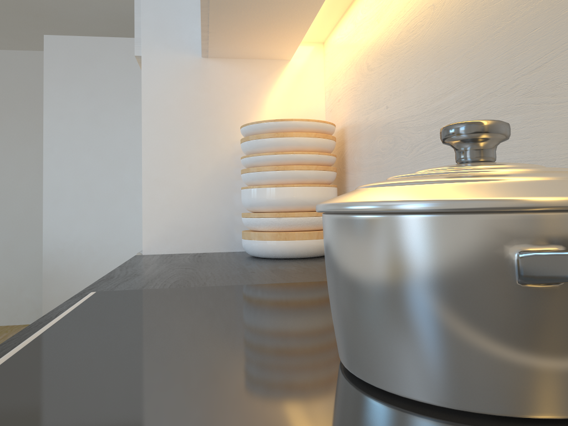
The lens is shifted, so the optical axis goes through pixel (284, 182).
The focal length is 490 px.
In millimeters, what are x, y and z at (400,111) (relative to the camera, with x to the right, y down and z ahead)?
(231, -139, 974)

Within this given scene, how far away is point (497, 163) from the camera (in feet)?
1.18

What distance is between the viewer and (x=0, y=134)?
4825 millimetres

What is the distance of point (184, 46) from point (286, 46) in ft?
1.07

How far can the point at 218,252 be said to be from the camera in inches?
58.4

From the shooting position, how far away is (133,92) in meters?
3.73

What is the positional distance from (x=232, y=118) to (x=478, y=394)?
4.28 feet

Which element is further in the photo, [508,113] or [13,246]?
[13,246]

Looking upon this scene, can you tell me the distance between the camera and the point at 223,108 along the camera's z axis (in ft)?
4.99

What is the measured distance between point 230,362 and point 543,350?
24cm

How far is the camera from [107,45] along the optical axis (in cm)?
371

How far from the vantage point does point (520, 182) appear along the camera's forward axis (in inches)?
11.8

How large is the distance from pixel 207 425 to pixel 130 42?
3826mm

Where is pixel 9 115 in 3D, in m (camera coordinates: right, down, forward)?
(-2.72, -0.66, 4.85)

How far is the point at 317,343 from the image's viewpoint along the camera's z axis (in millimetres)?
459

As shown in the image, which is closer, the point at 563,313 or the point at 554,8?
the point at 563,313

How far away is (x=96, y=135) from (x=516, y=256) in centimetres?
374

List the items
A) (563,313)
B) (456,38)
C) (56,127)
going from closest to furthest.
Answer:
1. (563,313)
2. (456,38)
3. (56,127)

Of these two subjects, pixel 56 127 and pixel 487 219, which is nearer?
pixel 487 219

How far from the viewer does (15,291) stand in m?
4.77

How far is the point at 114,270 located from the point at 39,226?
4280mm

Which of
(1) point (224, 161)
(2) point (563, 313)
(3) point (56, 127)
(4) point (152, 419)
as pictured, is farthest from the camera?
(3) point (56, 127)

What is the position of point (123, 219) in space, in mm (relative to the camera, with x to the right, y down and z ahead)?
(-1194, 283, 3663)
